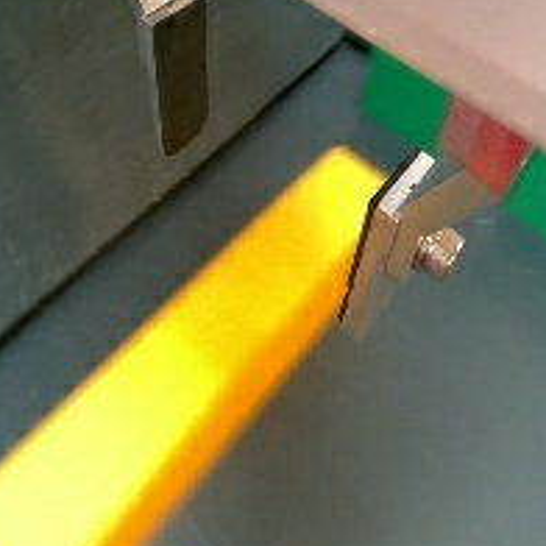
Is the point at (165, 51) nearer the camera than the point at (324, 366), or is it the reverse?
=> the point at (165, 51)
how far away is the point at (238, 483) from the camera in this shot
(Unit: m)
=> 0.18 m
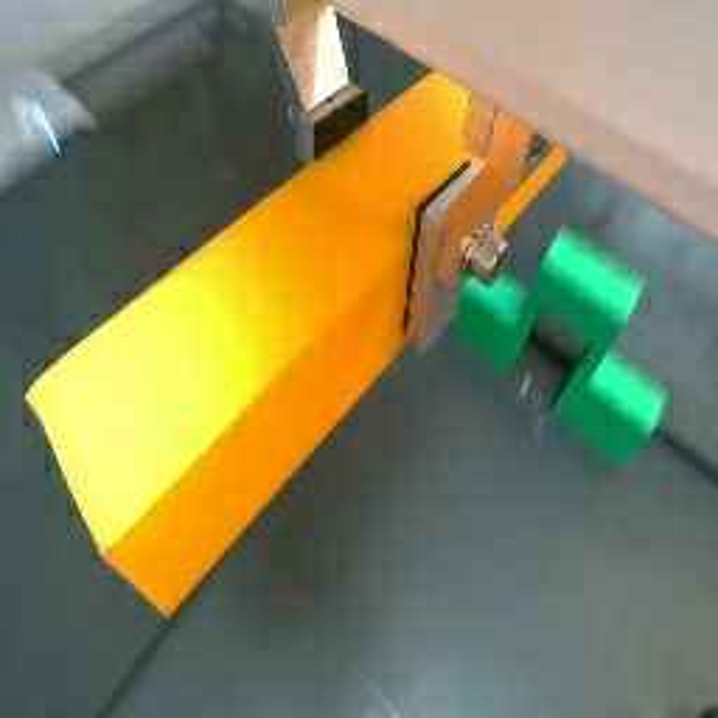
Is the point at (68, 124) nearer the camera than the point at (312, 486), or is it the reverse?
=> the point at (312, 486)
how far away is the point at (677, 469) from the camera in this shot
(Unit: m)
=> 0.35 m
